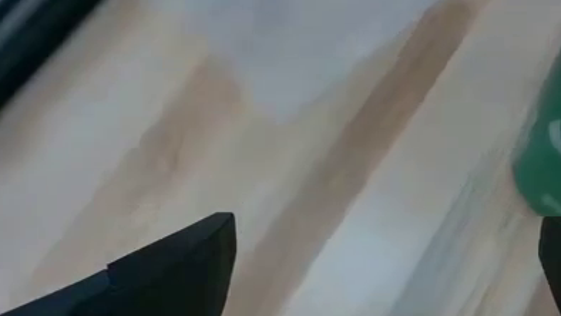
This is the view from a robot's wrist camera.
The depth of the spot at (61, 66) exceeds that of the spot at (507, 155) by 4.0 inches.
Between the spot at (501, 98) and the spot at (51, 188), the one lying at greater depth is the spot at (51, 188).
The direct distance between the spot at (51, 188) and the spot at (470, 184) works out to 9.6 inches.
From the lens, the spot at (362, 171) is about 9.7 inches away.
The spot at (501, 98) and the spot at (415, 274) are 4.2 inches apart.
